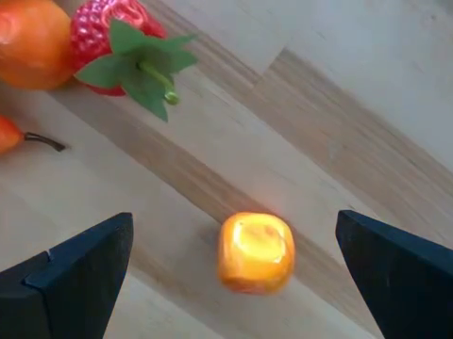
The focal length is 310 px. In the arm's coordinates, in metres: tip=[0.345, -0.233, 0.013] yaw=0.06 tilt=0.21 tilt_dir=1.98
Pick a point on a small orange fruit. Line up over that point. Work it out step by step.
Small orange fruit: pixel (256, 251)
Spot straight below the gripper: (240, 219)
Offset right in the picture ≈ 0.005 m
Offset up in the picture ≈ -0.009 m
Picture right, in the arm's axes = (cos(yaw), sin(yaw)) = (cos(0.06), sin(0.06)) = (0.998, 0.060)
Picture up, in the arm's axes = (-sin(yaw), cos(yaw)) = (-0.060, 0.998)
Move = offset right * picture right + offset up * picture up = 0.005 * (0.998, 0.060) + (-0.009) * (-0.060, 0.998) = (0.006, -0.009) m
Target = tip + move = (0.345, -0.233) + (0.006, -0.009) = (0.351, -0.242) m
Length of the move = sqrt(0.006^2 + (-0.009)^2) = 0.011 m
Lined up to begin with (within 0.02 m)? 0.011 < 0.02, so yes
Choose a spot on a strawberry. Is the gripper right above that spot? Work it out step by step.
Strawberry: pixel (116, 34)
Spot straight below the gripper: (240, 219)
Offset right in the picture ≈ -0.036 m
Offset up in the picture ≈ 0.059 m
Picture right, in the arm's axes = (cos(yaw), sin(yaw)) = (cos(0.06), sin(0.06)) = (0.998, 0.060)
Picture up, in the arm's axes = (-sin(yaw), cos(yaw)) = (-0.060, 0.998)
Move = offset right * picture right + offset up * picture up = -0.036 * (0.998, 0.060) + 0.059 * (-0.060, 0.998) = (-0.039, 0.057) m
Target = tip + move = (0.345, -0.233) + (-0.039, 0.057) = (0.306, -0.176) m
Length of the move = sqrt((-0.039)^2 + 0.057^2) = 0.069 m
Lined up (within 0.02 m)? 0.069 >= 0.02, so no
